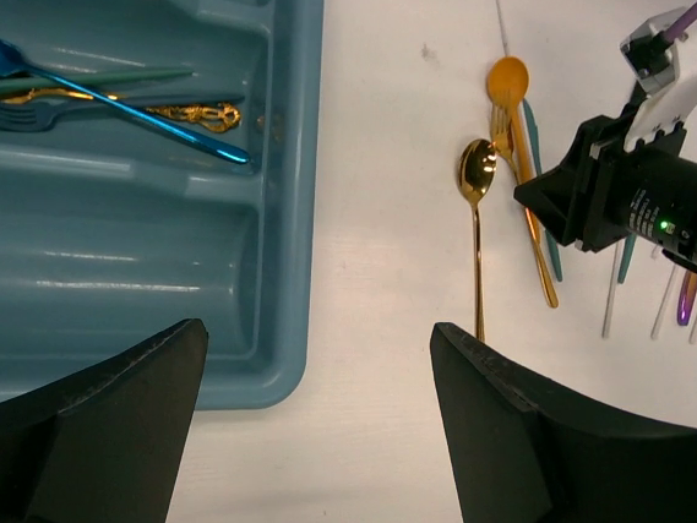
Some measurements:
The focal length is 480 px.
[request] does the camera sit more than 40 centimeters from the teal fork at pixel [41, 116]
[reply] no
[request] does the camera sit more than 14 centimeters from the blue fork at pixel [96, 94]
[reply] yes
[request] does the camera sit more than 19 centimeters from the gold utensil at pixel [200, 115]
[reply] yes
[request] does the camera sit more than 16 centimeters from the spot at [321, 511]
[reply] yes
